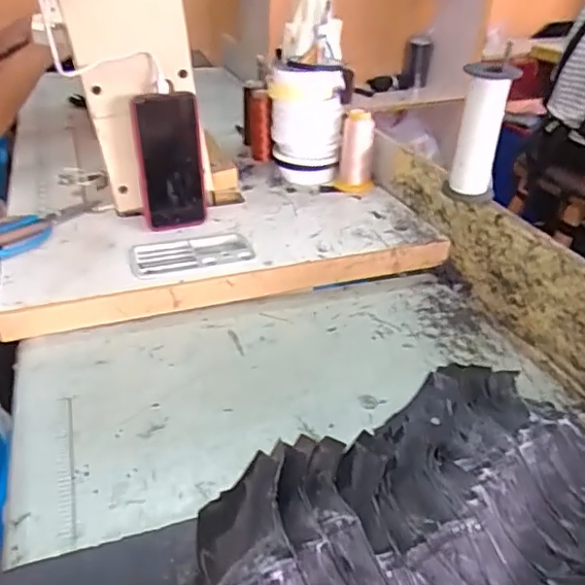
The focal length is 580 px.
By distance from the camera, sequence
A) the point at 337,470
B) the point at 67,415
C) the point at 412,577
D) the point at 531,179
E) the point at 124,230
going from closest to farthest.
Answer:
the point at 412,577
the point at 337,470
the point at 67,415
the point at 124,230
the point at 531,179

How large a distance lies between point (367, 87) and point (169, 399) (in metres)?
1.88

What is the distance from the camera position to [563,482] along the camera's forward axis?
17.08 inches

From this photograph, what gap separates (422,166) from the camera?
771mm

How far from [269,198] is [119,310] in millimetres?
326

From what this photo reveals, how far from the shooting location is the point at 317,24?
1735mm

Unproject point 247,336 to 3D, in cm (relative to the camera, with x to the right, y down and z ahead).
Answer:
(-4.9, 4.8, 64.3)

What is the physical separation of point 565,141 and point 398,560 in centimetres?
169.9

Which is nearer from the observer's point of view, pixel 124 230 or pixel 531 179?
pixel 124 230

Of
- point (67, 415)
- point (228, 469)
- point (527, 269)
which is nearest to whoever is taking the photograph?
point (228, 469)

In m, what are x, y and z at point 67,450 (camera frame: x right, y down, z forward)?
(-0.188, 0.132, 0.489)

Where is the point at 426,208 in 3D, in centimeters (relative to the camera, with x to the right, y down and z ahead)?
(17.9, -11.2, 78.0)

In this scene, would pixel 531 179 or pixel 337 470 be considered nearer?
pixel 337 470

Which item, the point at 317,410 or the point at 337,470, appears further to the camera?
the point at 317,410

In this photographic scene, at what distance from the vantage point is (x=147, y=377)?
57.2cm

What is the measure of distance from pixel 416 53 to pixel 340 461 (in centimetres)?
199.3

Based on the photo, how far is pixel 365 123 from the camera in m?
0.84

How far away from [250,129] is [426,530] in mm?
758

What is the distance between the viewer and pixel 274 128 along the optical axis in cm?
89.0

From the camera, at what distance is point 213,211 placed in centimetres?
81.4

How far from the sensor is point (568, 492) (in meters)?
0.43

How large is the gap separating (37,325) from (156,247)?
16.8cm

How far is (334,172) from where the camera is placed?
0.90 metres
